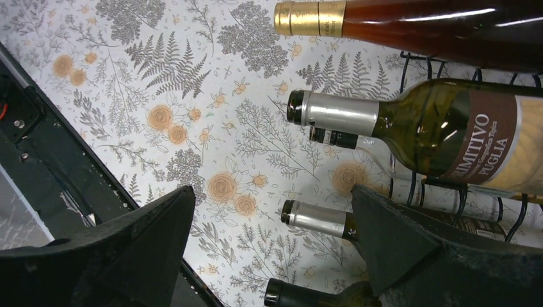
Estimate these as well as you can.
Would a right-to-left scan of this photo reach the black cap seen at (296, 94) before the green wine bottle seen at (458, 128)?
No.
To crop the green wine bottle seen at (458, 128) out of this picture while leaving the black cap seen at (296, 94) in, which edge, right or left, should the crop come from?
Right.
